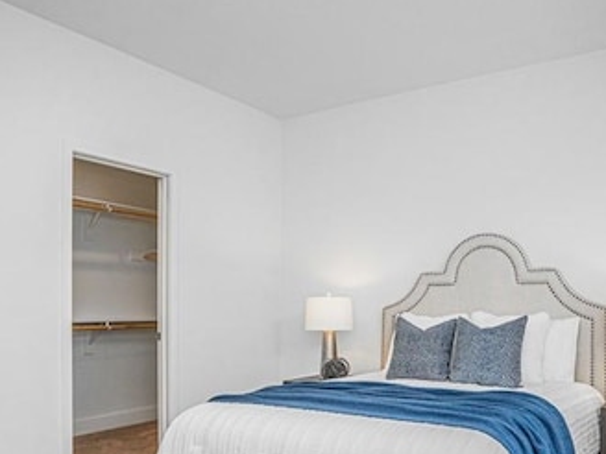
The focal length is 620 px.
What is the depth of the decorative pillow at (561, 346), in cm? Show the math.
Edges: (564, 317), (558, 382)
Real span ≈ 39.2 cm
Apparent span = √((564 − 558)² + (382 − 317)²) = 65 px
Distance = focal length × real span ÷ apparent span = 620 × 39.2 ÷ 65 = 373.9 cm
